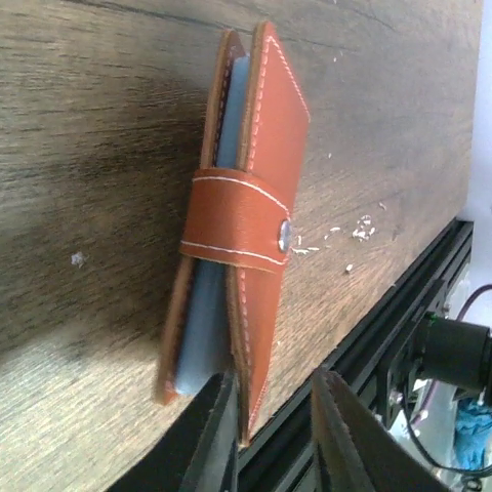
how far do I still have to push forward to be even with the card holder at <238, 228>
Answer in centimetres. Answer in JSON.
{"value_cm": 1.6}
